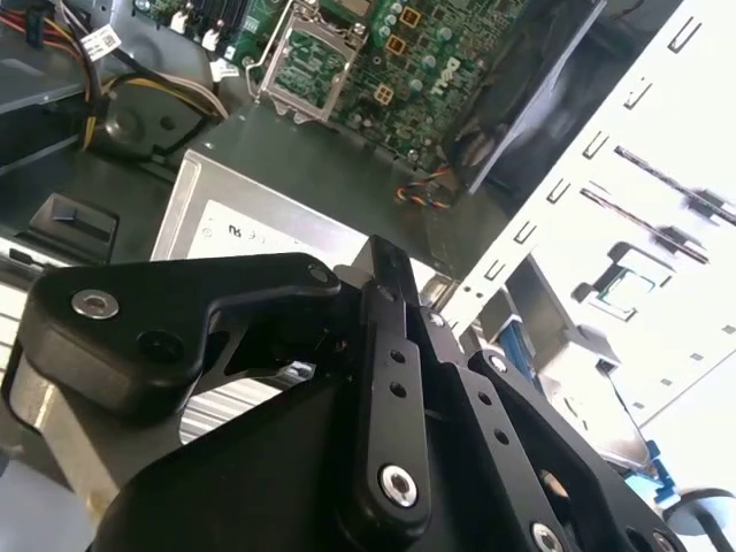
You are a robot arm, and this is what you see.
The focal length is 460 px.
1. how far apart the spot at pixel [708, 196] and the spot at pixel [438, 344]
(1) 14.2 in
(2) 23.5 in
(1)
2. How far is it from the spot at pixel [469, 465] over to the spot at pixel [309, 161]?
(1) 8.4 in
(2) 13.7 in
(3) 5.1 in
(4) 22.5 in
(1)
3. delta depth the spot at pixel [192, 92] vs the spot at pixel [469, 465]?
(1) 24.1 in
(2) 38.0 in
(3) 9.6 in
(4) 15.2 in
(3)
